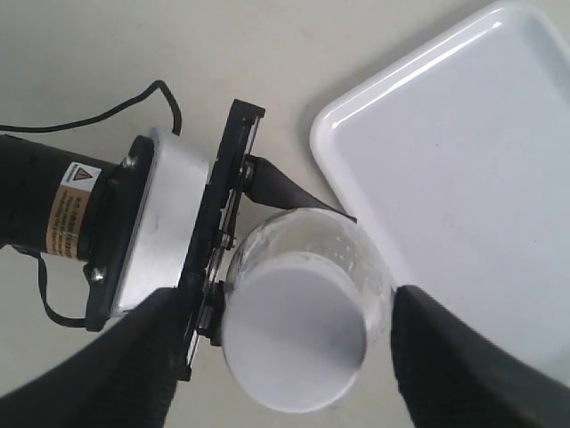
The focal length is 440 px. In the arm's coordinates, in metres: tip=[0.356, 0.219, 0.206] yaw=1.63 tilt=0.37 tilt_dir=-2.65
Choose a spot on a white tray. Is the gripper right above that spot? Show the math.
White tray: pixel (443, 152)
Spot straight below the gripper: (289, 321)
Offset right in the image ≈ 0.087 m
Offset up in the image ≈ 0.066 m
Image right, in the arm's axes = (cos(yaw), sin(yaw)) = (cos(1.63), sin(1.63)) = (-0.059, 0.998)
Image up, in the arm's axes = (-sin(yaw), cos(yaw)) = (-0.998, -0.059)
Move = offset right × image right + offset up × image up = 0.087 × (-0.059, 0.998) + 0.066 × (-0.998, -0.059) = (-0.071, 0.083) m
Target = tip + move = (0.356, 0.219) + (-0.071, 0.083) = (0.285, 0.302) m
Length of the move = √((-0.071)² + 0.083²) = 0.109 m
Lined up (within 0.02 m)? 0.109 ≥ 0.02, so no
